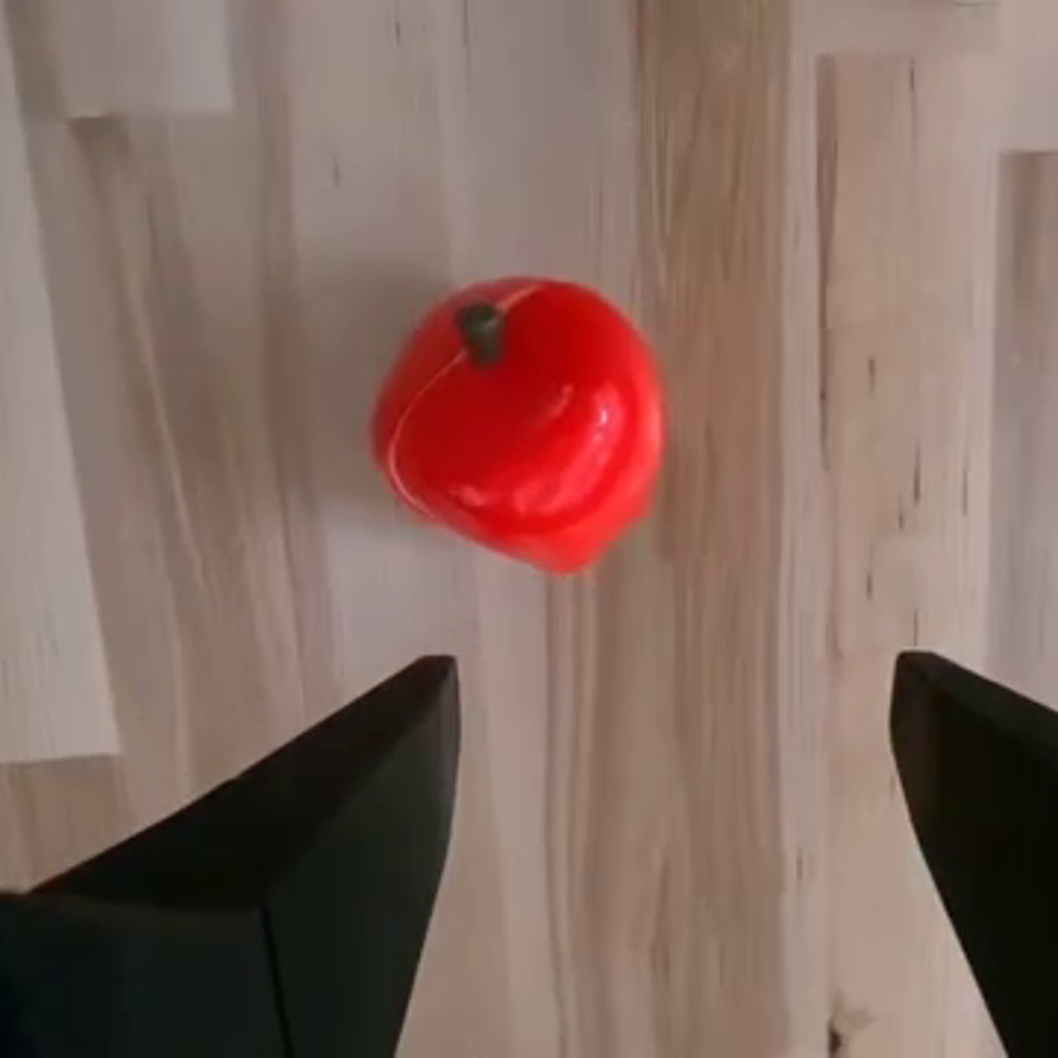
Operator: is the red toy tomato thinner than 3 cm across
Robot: no
